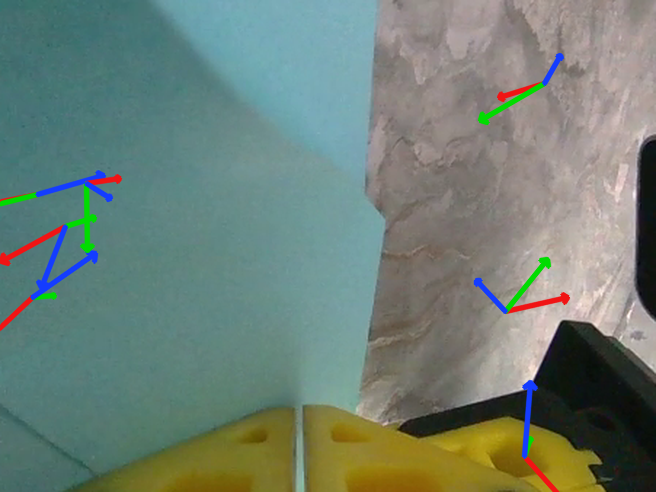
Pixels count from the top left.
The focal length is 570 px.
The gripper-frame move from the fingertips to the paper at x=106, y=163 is two centimetres left, five centimetres up and two centimetres back.
